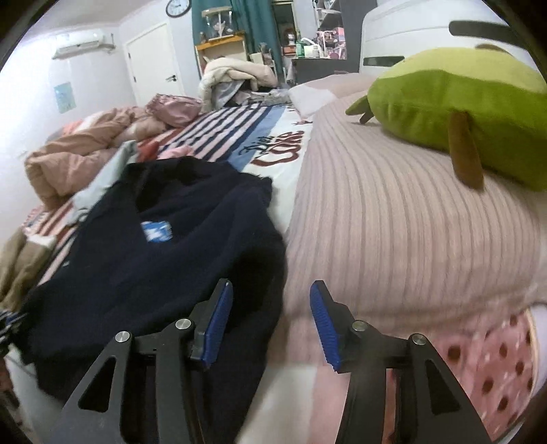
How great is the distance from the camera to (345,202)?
194 mm

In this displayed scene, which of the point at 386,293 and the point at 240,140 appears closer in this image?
the point at 386,293

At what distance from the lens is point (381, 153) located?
0.769ft

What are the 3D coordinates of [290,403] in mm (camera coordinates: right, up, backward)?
(18, -141, -129)

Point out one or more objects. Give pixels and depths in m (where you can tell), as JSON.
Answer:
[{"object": "pink ribbed blanket", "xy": [393, 232], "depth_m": 0.150}, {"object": "green plush toy", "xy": [458, 102]}, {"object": "sweater", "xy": [164, 260]}]

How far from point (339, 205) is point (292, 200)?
143 mm

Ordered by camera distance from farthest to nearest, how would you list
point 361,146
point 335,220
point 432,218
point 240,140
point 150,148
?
point 240,140 > point 150,148 > point 361,146 > point 335,220 > point 432,218

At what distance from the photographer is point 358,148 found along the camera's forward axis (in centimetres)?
27.0

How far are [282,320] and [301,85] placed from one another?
1.240 m

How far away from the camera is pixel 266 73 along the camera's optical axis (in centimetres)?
146.9

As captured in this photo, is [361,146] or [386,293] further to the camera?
[361,146]

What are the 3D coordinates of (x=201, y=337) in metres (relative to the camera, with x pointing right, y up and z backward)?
(-0.025, -0.039, -0.068)

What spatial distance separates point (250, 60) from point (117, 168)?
262.5 cm

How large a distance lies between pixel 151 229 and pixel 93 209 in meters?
0.156

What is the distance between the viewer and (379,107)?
0.242 m

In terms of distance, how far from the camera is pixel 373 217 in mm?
166

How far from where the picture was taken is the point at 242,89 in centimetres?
154.9

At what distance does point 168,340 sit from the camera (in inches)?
2.53
